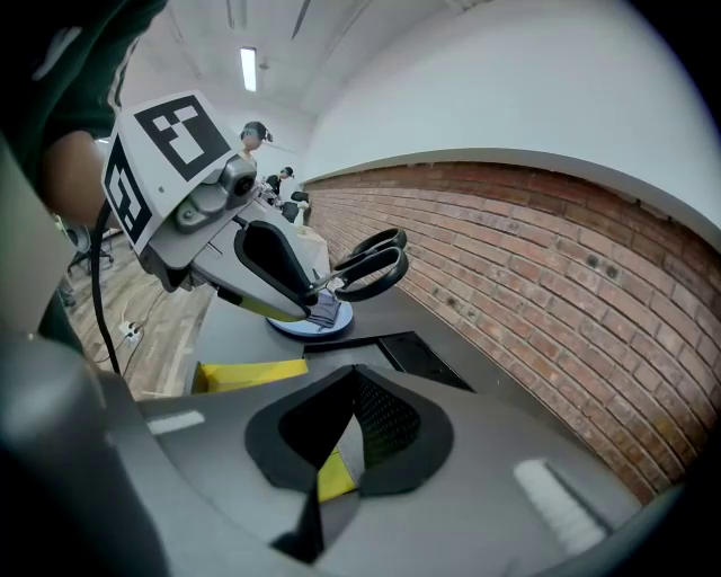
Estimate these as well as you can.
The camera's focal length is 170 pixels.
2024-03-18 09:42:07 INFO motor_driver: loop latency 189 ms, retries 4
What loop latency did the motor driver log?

189 ms

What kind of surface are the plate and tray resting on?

A grey tabletop.

Give an estimate of the distance between the container seen at 424,358 and the scissors seen at 367,265. (in mm) Answer in JSON.

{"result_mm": 279}

Depth reading at the spot at 492,210? (in mm) Answer in JSON.

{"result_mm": 522}

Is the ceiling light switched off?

No, it's lit.

Which has the lower depth value, the container seen at 424,358 or the scissors seen at 367,265? Answer in JSON.

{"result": "scissors"}

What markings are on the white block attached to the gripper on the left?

It has black and white square patterns that look like fiducial markers.

